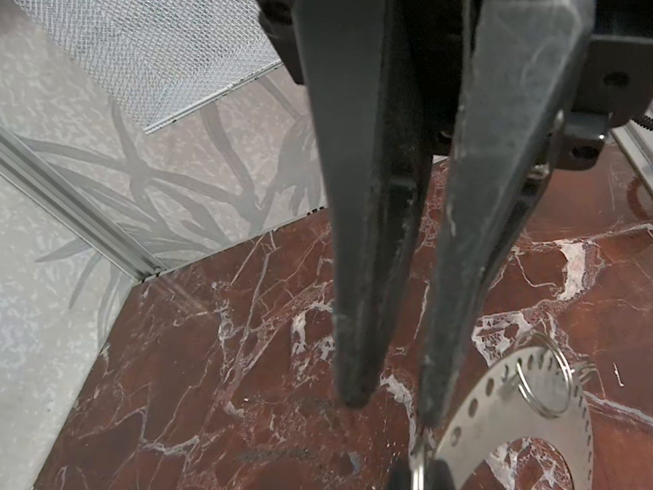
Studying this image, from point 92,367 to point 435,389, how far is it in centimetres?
68.6

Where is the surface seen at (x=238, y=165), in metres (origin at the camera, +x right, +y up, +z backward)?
(-0.119, 0.110, -0.696)

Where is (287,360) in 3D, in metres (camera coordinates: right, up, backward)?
(-0.034, -0.111, -0.483)

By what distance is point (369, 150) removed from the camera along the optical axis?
8.6 cm

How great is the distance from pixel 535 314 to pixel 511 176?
316mm

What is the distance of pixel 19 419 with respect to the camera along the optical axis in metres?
0.64

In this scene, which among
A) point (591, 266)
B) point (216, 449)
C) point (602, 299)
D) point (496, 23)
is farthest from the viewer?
point (216, 449)

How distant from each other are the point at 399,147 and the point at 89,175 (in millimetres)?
729

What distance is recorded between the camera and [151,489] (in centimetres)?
47.7

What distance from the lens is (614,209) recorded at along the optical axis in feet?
1.20

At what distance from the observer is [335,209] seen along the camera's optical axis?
8.8 cm

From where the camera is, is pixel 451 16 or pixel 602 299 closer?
pixel 451 16

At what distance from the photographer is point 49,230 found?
74.2 centimetres

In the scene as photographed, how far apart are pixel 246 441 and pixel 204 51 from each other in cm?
40.8

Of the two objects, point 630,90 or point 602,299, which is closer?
point 630,90

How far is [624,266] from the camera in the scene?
1.074 feet

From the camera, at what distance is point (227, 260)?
67.6 cm

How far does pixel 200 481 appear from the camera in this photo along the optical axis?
448 millimetres

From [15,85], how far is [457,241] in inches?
28.44

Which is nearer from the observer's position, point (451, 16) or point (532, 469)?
point (451, 16)

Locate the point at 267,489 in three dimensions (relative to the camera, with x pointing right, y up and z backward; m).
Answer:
(-0.044, -0.191, -0.401)

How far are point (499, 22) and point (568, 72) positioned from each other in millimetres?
15

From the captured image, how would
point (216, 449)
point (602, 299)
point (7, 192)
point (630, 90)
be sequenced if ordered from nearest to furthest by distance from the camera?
1. point (630, 90)
2. point (602, 299)
3. point (216, 449)
4. point (7, 192)
